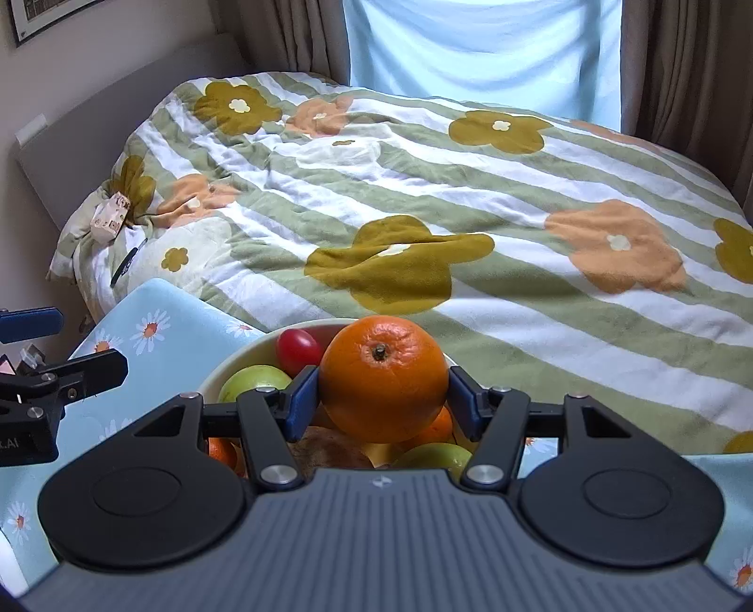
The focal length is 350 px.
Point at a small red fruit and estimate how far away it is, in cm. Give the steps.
Pixel: (297, 348)
Endpoints: (278, 359), (316, 340)
Apparent span = √((316 - 278)² + (359 - 340)²) = 42 px
Actual span ≈ 2.8 cm
Depth = focal length × actual span / apparent span = 350 × 2.8 / 42 = 23.3 cm
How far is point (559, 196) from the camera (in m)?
0.63
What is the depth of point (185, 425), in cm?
7.1
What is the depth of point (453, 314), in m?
0.48
